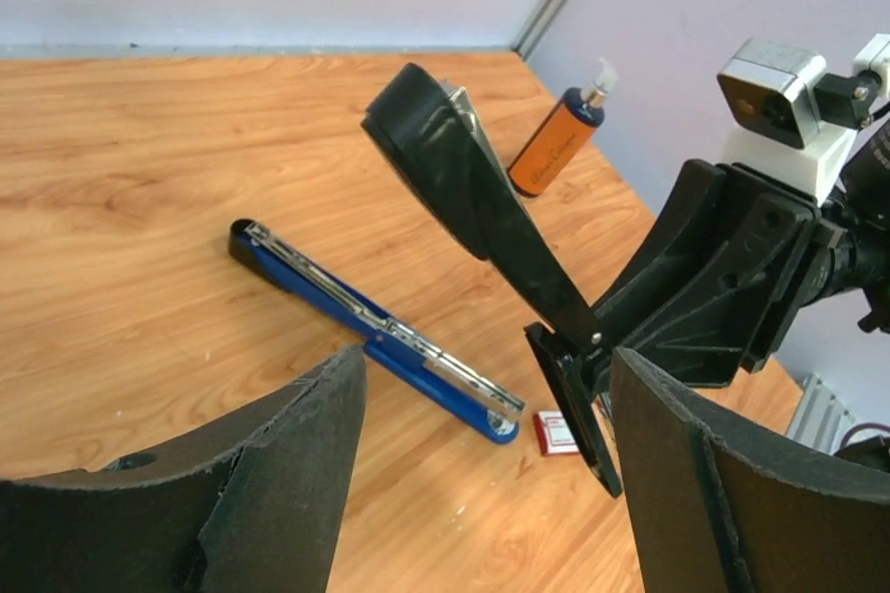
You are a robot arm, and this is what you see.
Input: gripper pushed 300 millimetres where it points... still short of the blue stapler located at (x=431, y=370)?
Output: No
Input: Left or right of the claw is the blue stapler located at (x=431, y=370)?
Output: left
